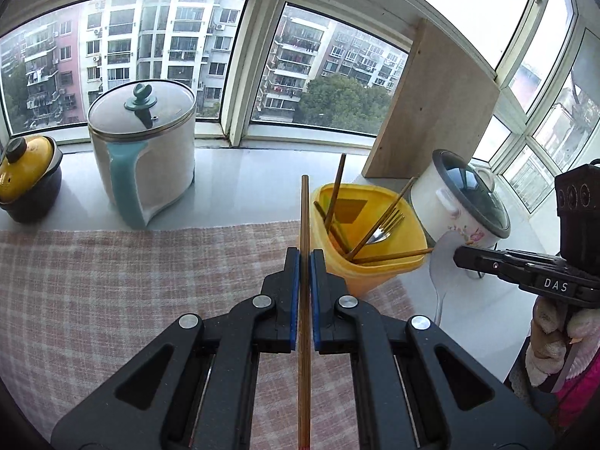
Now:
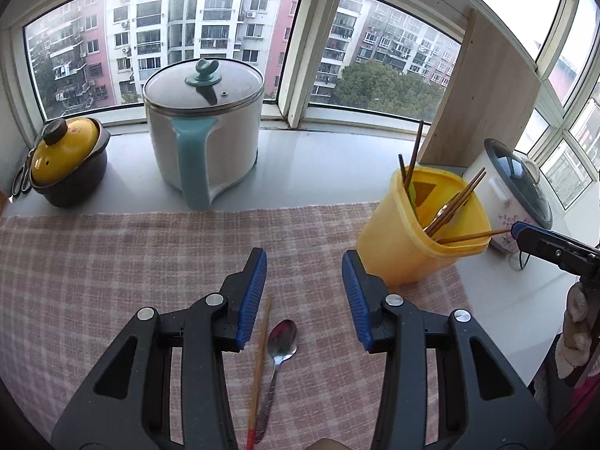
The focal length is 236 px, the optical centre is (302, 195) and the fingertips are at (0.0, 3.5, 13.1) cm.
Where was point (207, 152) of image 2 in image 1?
[136, 175]
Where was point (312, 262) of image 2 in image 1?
[242, 279]
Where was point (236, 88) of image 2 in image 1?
[168, 111]
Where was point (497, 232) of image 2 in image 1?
[430, 250]
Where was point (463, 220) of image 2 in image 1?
[393, 237]
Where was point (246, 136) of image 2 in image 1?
[180, 157]
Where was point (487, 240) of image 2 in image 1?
[421, 257]
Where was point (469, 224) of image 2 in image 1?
[400, 241]
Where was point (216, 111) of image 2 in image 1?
[147, 135]
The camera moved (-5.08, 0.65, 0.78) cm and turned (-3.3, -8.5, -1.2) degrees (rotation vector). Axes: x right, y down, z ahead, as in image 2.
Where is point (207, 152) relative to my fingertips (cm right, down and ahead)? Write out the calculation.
In image 1: (136, 175)
Lens distortion: too large to triangulate
Estimated depth ≈ 25.4 cm
Right of the camera ≈ -11.1 cm
Down from the camera ≈ -5.0 cm
Offset = (right, down, depth) - fingertips = (-11.1, -5.0, 25.4) - (0.0, 3.5, 13.1) = (-11.1, -8.5, 12.3) cm
Would the fingertips close on that exact spot? no
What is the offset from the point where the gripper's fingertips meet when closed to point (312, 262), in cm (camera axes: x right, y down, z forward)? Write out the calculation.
In image 1: (242, 279)
Lens distortion: too large to triangulate
Estimated depth ≈ 30.8 cm
Right of the camera ≈ 1.2 cm
Down from the camera ≈ 8.9 cm
Offset = (right, down, depth) - fingertips = (1.2, 8.9, 30.8) - (0.0, 3.5, 13.1) = (1.2, 5.4, 17.7) cm
Would the fingertips close on that exact spot? no
